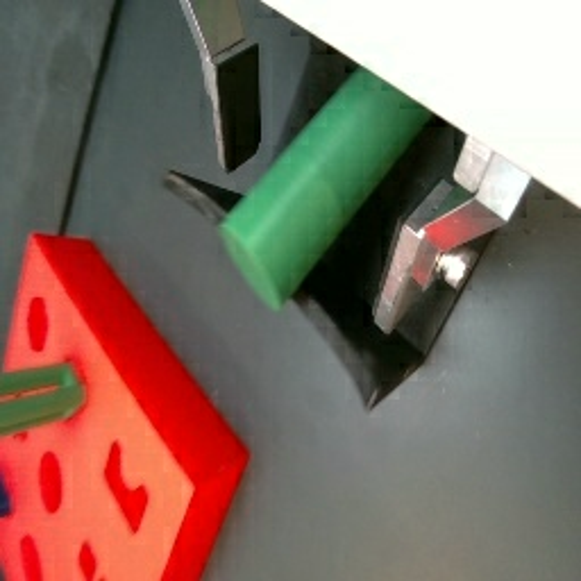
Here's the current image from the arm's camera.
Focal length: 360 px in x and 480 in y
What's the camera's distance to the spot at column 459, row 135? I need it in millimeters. about 158 millimeters
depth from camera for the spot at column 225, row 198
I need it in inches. about 7 inches
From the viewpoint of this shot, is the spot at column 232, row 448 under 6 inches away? no
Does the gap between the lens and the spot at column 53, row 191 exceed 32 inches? no
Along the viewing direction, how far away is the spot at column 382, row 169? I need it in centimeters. about 14 centimeters
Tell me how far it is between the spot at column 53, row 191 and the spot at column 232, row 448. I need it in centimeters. about 27 centimeters
